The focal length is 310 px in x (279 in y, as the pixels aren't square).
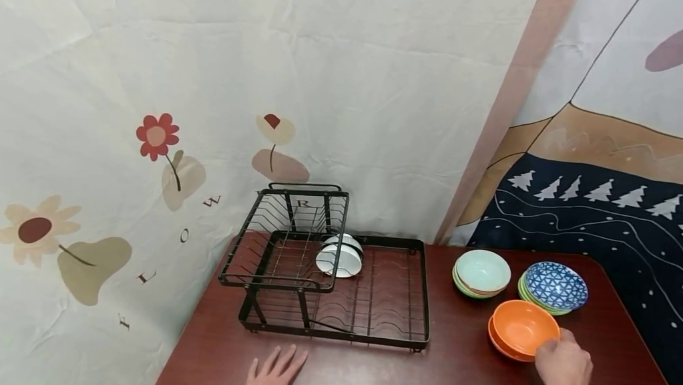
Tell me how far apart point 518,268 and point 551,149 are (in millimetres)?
359

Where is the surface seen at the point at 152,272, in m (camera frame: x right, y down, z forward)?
(-0.390, 0.184, 0.639)

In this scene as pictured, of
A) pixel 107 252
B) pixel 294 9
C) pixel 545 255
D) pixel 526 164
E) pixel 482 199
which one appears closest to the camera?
pixel 294 9

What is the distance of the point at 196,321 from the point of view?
707 mm

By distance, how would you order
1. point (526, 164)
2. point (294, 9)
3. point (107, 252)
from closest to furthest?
point (294, 9) → point (107, 252) → point (526, 164)

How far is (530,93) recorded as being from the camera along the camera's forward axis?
51.8 centimetres

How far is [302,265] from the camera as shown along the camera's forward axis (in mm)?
597

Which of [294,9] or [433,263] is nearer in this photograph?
[294,9]

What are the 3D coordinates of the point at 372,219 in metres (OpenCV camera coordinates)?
(0.082, 0.079, 0.811)

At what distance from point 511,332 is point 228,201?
0.73 m

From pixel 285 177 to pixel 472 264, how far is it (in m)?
0.49

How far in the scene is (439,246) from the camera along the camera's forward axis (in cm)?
86.5

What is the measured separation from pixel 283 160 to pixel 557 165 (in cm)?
57.1

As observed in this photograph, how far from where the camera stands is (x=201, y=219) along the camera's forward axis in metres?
0.79

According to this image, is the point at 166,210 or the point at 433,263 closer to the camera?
the point at 166,210

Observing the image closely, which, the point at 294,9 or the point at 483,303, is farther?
the point at 483,303

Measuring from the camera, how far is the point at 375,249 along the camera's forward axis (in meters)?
0.85

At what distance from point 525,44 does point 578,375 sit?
1.845ft

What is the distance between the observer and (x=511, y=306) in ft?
1.97

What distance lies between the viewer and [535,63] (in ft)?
1.56

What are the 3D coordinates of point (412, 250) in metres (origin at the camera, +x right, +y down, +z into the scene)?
(0.191, 0.175, 0.830)

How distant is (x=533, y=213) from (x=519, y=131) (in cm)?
24.8

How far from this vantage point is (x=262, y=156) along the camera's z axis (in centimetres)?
73.0
